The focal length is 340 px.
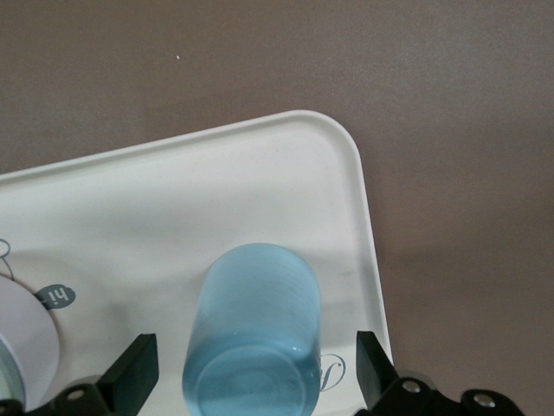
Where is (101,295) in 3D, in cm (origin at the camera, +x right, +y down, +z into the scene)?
(-11.1, 5.2, 20.8)

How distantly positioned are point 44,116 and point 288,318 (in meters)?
0.176

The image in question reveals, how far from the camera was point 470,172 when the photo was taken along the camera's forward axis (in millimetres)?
203

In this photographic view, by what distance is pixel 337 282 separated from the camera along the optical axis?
21.2 centimetres

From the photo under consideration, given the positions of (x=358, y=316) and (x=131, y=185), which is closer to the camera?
(x=131, y=185)

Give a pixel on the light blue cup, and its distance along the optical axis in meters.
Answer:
(254,333), 0.127 meters

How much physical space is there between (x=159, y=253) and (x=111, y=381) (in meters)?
0.098

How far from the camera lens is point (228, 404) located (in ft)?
0.416

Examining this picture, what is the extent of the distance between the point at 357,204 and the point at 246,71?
101 mm

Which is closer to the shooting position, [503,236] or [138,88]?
[138,88]

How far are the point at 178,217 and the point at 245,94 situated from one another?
0.268ft

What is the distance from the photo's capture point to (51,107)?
18.8 centimetres

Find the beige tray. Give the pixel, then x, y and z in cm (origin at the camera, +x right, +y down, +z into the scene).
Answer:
(259, 181), at (-1.2, -1.8, 19.8)

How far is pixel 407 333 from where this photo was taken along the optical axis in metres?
0.222

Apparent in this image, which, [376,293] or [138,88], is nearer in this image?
[138,88]

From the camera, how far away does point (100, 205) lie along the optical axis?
199 millimetres

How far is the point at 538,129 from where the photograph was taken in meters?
0.199

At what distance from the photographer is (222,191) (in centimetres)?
19.9

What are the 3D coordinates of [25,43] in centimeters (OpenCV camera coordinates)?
(-13.8, -9.1, 18.1)
